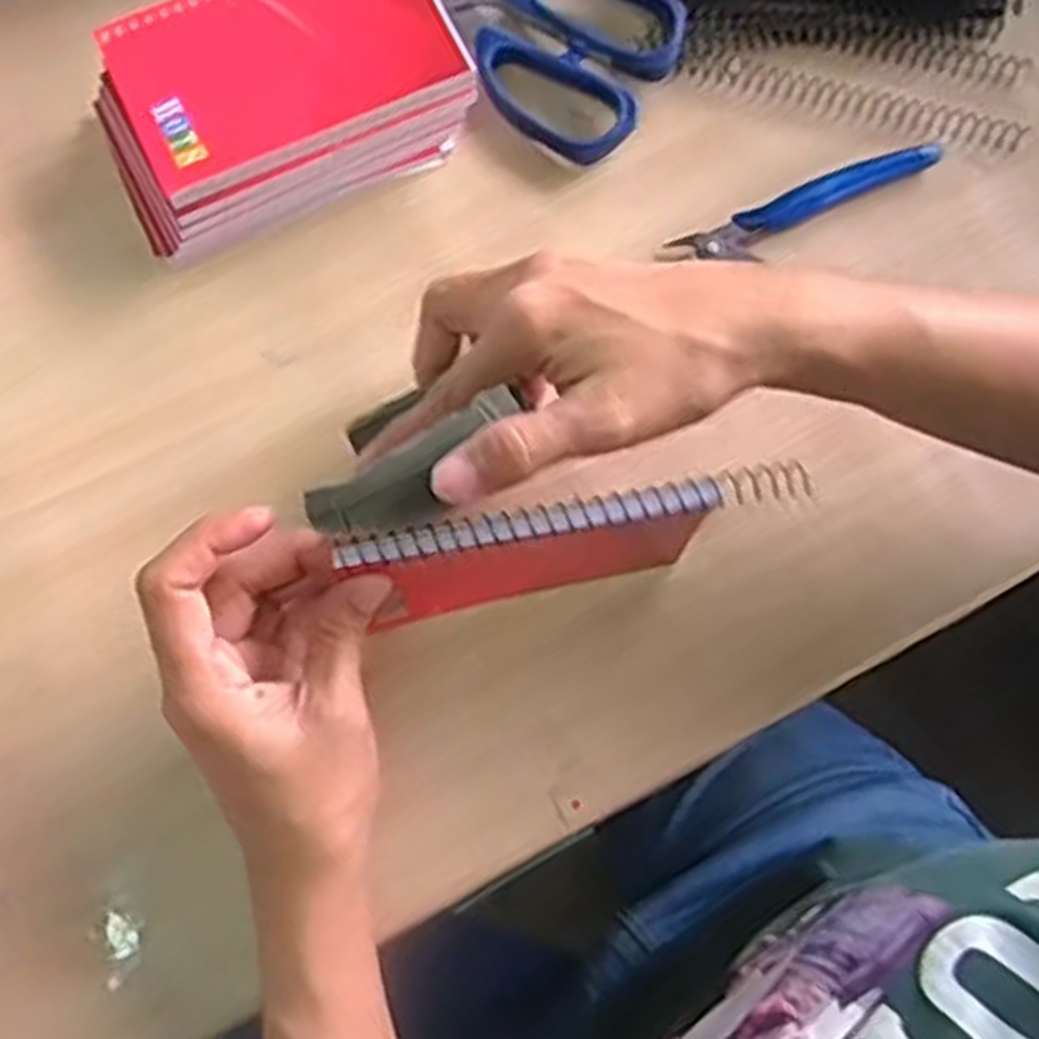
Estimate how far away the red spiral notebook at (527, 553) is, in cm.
40.9
